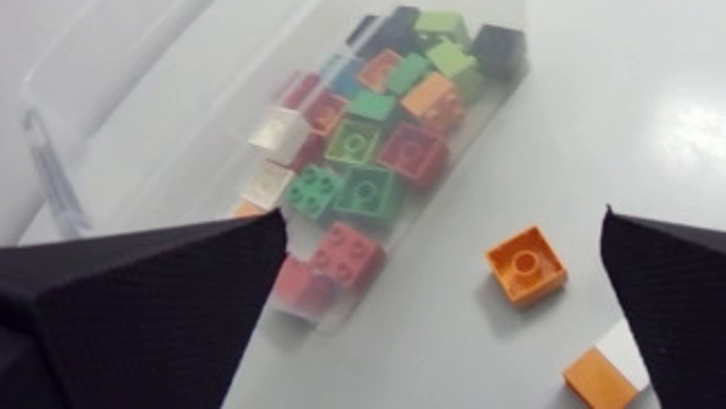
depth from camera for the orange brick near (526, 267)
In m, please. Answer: approximately 0.257 m
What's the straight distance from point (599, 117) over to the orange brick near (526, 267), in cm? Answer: approximately 11.1 cm
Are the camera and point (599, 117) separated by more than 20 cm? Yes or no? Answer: yes
